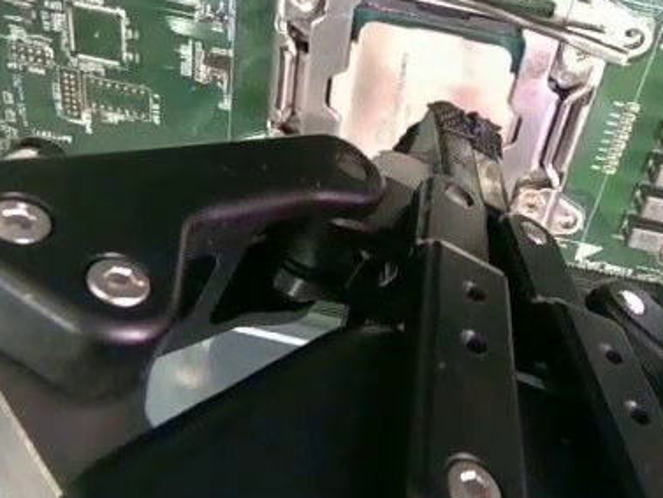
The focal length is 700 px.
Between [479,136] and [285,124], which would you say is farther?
[285,124]

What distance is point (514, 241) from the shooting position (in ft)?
0.382

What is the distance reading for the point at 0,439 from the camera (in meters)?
0.070

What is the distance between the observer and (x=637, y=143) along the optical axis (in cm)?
17.7

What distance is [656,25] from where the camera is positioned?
158mm

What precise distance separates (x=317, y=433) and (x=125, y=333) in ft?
0.069

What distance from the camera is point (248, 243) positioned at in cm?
9.7

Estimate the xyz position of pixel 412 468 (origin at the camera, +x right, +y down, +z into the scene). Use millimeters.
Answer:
(7, 19, 63)

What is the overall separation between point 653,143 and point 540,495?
13.1 cm

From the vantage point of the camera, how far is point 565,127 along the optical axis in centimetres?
17.5

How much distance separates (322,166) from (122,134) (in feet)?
0.408

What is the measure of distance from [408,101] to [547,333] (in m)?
0.094

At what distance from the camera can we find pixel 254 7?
0.588ft

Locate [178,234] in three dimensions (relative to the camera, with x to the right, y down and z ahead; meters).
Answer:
(-0.017, -0.002, 0.082)

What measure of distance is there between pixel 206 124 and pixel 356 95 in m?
0.049

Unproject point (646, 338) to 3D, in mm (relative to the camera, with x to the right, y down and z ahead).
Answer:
(50, 14, 107)

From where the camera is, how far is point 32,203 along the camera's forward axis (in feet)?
0.251

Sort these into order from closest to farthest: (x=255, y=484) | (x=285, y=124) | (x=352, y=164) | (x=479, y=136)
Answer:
(x=255, y=484) → (x=352, y=164) → (x=479, y=136) → (x=285, y=124)

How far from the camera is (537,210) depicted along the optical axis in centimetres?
19.0

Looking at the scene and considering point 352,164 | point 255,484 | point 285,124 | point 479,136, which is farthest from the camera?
point 285,124

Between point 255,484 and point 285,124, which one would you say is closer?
point 255,484

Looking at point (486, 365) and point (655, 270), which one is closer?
point (486, 365)
